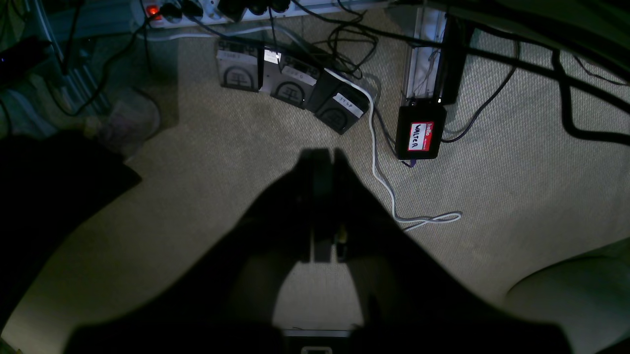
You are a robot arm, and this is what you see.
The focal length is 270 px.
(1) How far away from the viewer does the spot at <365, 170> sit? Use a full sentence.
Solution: The camera sees the spot at <365, 170> at a depth of 32.6 in.
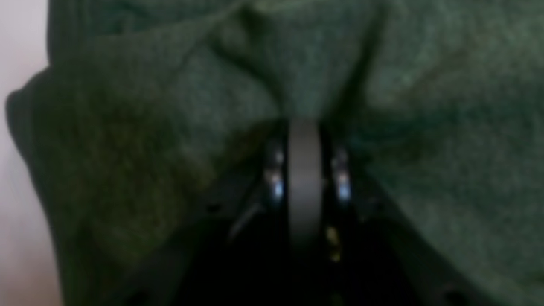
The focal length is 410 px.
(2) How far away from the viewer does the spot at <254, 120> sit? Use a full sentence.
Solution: The camera sees the spot at <254, 120> at a depth of 5.5 in.
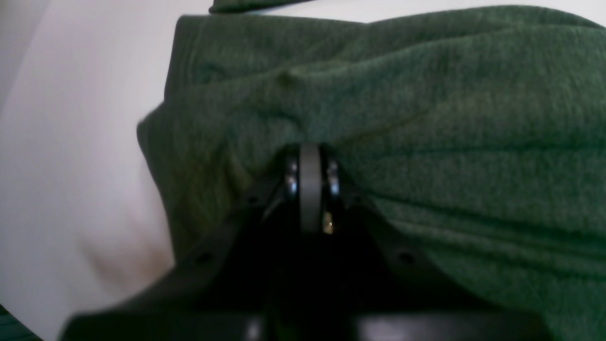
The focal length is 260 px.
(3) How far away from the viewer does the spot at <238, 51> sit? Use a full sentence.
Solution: The camera sees the spot at <238, 51> at a depth of 6.3 in.
